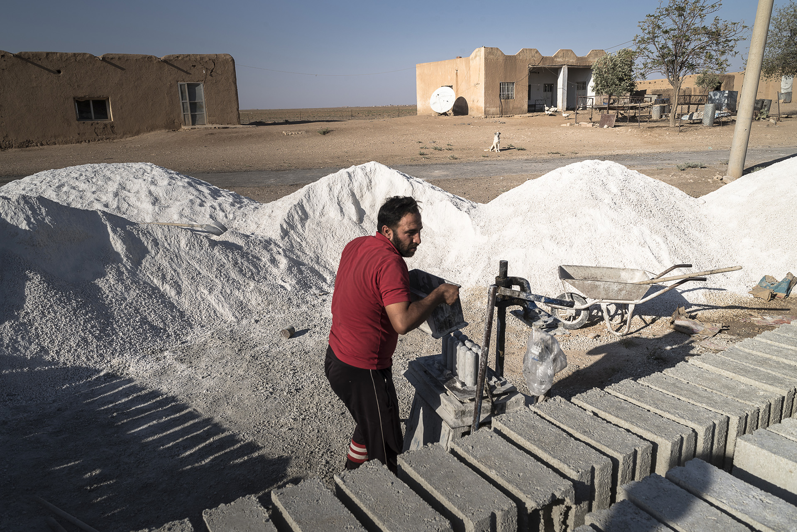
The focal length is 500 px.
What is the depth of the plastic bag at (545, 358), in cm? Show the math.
Endpoints: (549, 333), (536, 395)
True size ≈ 31.8 cm
Size in pixels = sqrt((549 - 536)^2 + (395 - 333)^2) = 63 px
Distance = focal length * true size / size in pixels = 500 * 31.8 / 63 = 252.4 cm
